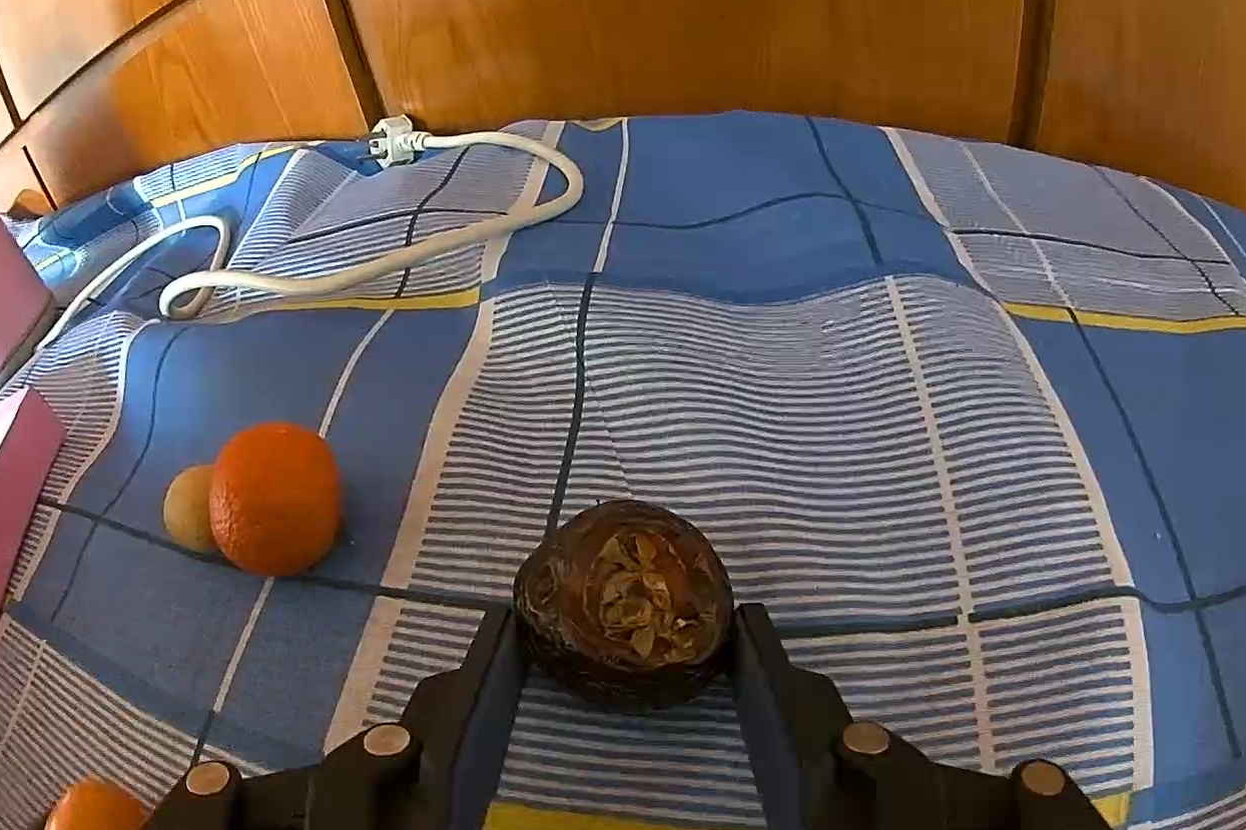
If you cropped inward from the right edge of this photo, which would be cut off first, the yellowish fruit @ (187, 525) or the dark round fruit @ (622, 601)? Answer: the dark round fruit
Splitting the picture with one vertical line so the dark round fruit @ (622, 601) and the yellowish fruit @ (187, 525) land on different sides, which side gets the yellowish fruit @ (187, 525): left or right? Answer: left
